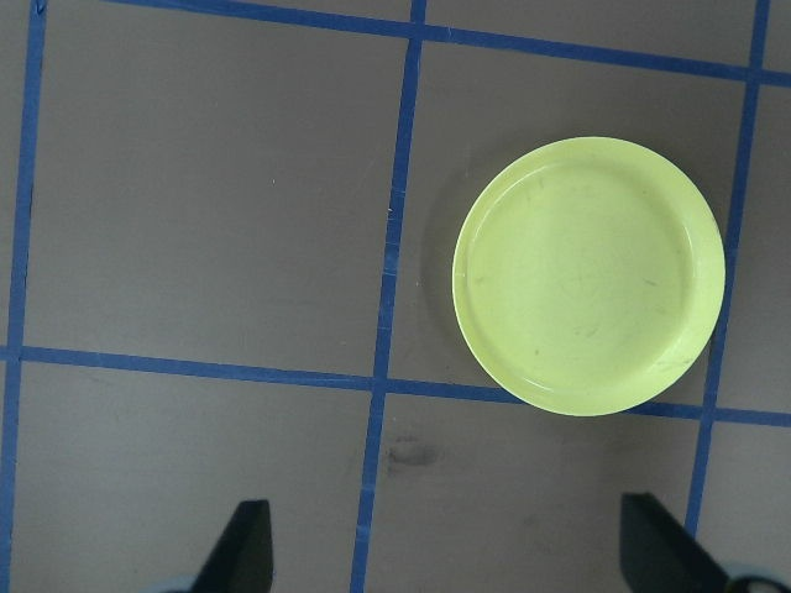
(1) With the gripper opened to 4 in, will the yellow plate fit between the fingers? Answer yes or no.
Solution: no
